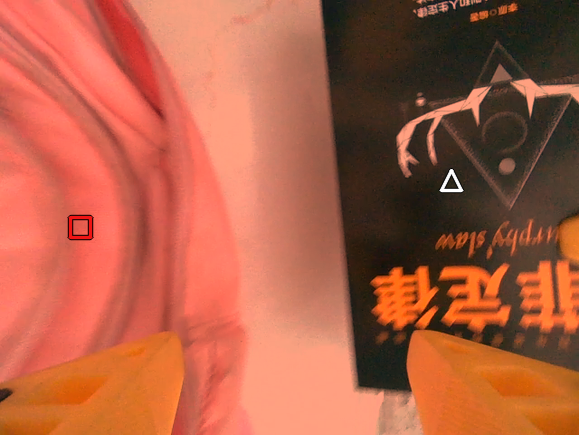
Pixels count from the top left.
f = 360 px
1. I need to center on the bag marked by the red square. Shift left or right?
left
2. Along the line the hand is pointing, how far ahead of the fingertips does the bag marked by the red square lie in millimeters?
82
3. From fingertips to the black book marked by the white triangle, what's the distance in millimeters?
104
